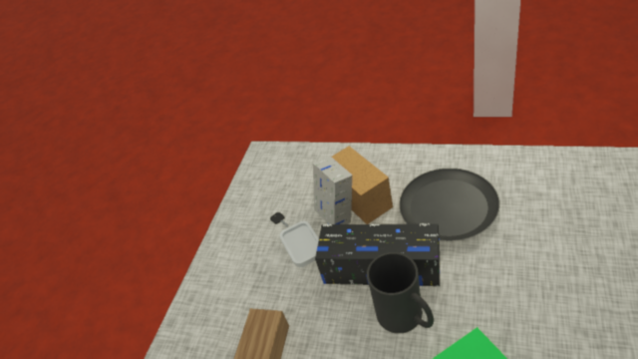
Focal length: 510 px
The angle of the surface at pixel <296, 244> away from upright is 90°.
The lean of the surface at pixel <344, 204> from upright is 0°.
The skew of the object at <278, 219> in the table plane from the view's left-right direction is 49°.
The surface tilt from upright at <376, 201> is 0°.
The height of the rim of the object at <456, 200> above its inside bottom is 1.3 cm.
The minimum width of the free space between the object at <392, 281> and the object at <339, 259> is 1.3 cm.
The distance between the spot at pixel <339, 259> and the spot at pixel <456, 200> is 27.7 cm.
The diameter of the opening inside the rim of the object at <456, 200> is 18.0 cm.
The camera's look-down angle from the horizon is 44°.
